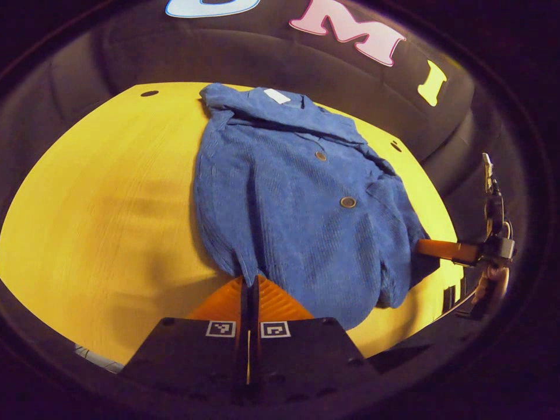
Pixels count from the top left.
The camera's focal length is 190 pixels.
[INFO] pixel (149, 227) distance from pixel (280, 326) (meters): 0.167
[INFO] pixel (219, 284) camera distance (meters): 0.149
[INFO] range offset pixel (119, 285) behind pixel (291, 322) (meters): 0.037
[INFO] true distance pixel (291, 322) to pixel (143, 253) (meters): 0.155
[INFO] farthest of pixel (136, 314) and pixel (149, 227): pixel (149, 227)
[INFO] pixel (280, 326) camera range (meters): 0.073
[INFO] pixel (143, 253) camera depth (meters): 0.142
